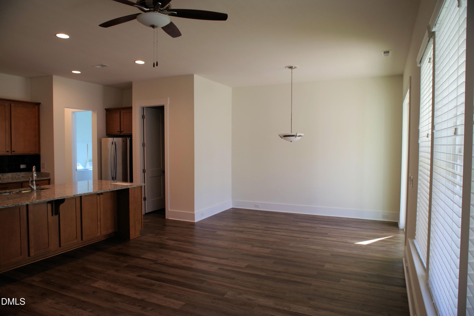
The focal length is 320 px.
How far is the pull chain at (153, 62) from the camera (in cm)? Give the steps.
Opposite edges: (154, 27), (153, 67)
True size ≈ 34.7 cm
Apparent size = √((154 − 153)² + (67 − 27)²) = 40 px
Distance = focal length × true size / apparent size = 320 × 34.7 / 40 = 277.6 cm
